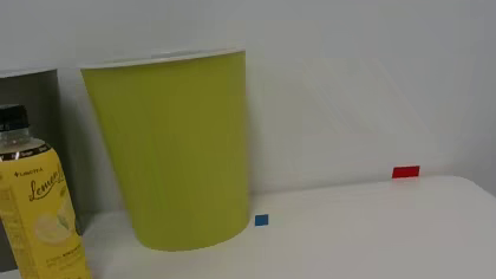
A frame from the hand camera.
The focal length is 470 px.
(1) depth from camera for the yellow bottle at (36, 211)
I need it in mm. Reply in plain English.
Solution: The yellow bottle at (36, 211) appears at a camera distance of 424 millimeters.
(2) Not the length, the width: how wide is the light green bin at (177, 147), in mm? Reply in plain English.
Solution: Edge to edge, the light green bin at (177, 147) spans 164 millimeters.
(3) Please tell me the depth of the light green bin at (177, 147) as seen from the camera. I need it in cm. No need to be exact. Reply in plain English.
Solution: The depth of the light green bin at (177, 147) is 52 centimeters.
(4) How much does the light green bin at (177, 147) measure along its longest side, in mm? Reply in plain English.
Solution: The physical length of the light green bin at (177, 147) comes to roughly 231 millimeters.
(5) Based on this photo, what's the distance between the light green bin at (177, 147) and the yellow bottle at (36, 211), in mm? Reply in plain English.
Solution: Between the light green bin at (177, 147) and the yellow bottle at (36, 211), the distance is 164 millimeters.
